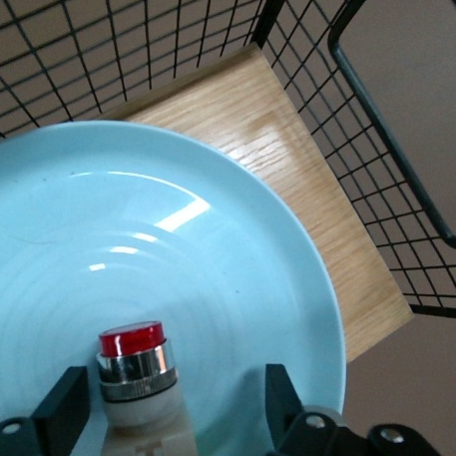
<question>How far apart are the jaw tips and the red button (inches)? Format: JSON</question>
<answer>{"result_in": 1.4}</answer>
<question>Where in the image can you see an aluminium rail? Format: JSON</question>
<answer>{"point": null}</answer>
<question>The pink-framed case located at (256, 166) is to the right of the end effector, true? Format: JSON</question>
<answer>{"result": null}</answer>
<question>Check whether the camera can see a pale-blue plate. Format: JSON</question>
<answer>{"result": true}</answer>
